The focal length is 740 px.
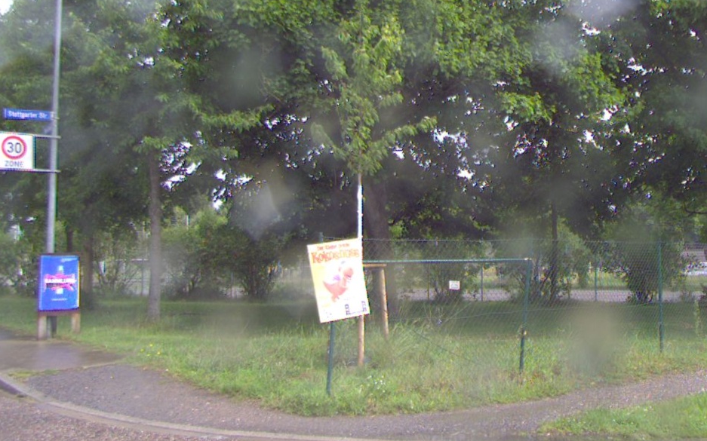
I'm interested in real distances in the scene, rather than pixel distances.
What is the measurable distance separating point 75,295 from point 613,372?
8949 millimetres

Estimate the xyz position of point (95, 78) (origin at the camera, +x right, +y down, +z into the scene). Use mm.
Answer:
(-4753, -2534, 14226)

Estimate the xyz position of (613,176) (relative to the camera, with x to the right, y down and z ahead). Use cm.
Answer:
(947, -155, 2635)

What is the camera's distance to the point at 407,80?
13701mm

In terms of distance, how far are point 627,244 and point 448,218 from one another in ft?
49.7

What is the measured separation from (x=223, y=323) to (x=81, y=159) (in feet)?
22.0

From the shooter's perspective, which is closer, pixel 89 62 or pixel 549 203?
pixel 89 62

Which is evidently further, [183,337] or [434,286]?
[434,286]

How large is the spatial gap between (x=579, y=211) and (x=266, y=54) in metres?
14.8

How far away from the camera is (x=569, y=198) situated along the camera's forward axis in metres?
24.0

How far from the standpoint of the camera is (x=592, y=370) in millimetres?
9356

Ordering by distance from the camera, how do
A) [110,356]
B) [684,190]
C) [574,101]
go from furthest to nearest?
1. [684,190]
2. [574,101]
3. [110,356]

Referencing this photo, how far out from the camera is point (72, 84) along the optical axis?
1406 cm

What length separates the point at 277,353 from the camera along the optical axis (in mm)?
9454

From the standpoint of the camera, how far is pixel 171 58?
14726mm

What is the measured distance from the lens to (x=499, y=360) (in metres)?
9.56

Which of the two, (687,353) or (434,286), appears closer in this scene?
(687,353)

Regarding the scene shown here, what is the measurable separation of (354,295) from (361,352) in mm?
2309

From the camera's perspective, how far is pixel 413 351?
10.4 meters

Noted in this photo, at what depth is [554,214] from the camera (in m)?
32.5

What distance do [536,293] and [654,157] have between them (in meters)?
9.98

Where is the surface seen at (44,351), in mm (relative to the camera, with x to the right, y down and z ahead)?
(-5119, 2102, 12838)

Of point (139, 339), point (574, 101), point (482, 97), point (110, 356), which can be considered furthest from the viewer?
point (574, 101)
